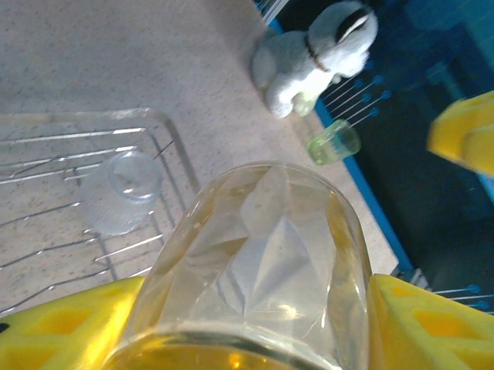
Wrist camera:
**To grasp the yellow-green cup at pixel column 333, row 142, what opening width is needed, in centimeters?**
6.6 centimeters

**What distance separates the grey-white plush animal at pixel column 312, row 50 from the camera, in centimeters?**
50.9 centimeters

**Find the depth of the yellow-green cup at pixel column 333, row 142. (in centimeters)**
57.7 centimeters

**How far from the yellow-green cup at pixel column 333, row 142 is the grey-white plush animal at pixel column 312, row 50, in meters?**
0.171 meters

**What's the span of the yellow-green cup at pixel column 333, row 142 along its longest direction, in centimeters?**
10.0 centimeters

